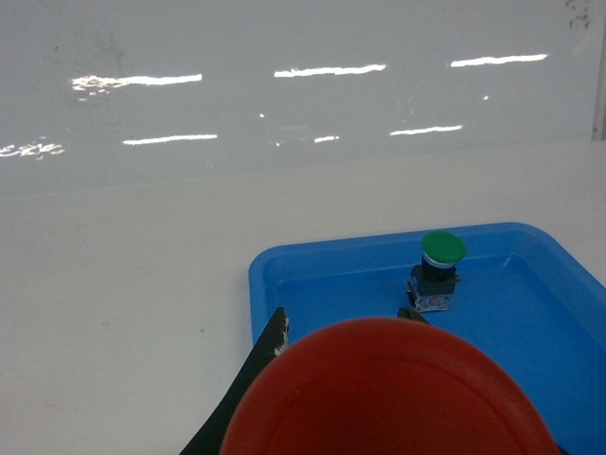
Q1. Tell me whether the tray at pixel (276,275) is closer to the camera than the surface at (591,215).
A) Yes B) No
A1. A)

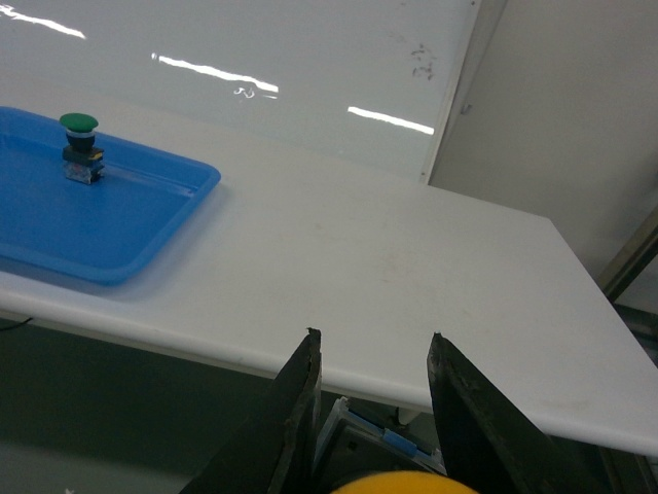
Q2. Tell me whether the surface at (365,143) is closer to the camera than the surface at (129,163).
A) Yes B) No
A2. B)

